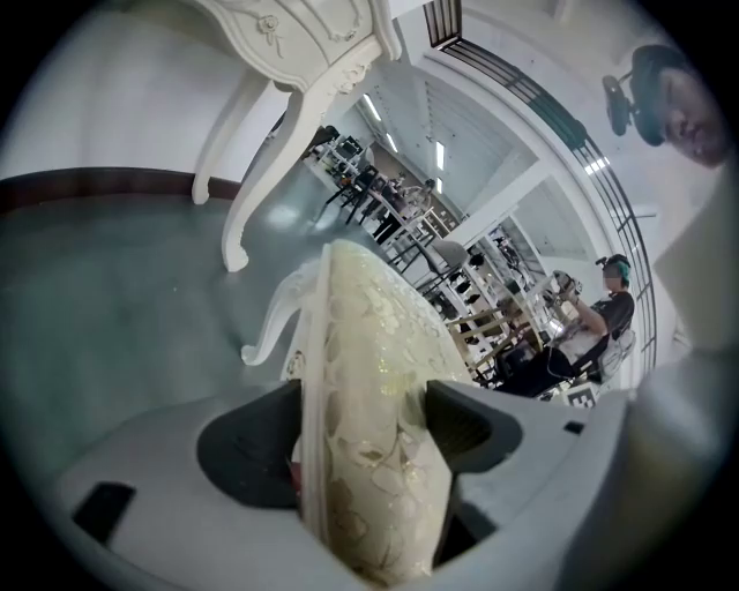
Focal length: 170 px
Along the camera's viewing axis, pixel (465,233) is 1.74 metres out.
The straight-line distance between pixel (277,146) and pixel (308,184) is 1.83 metres.
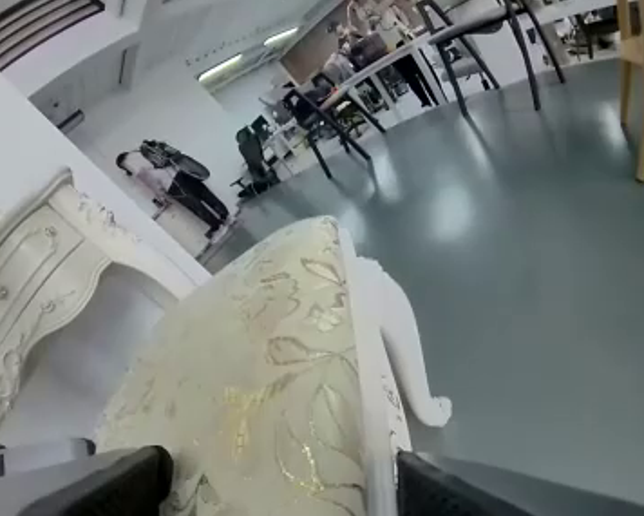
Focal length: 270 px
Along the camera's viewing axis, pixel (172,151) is 2.79 metres out.
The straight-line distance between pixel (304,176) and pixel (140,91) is 2.58 metres.
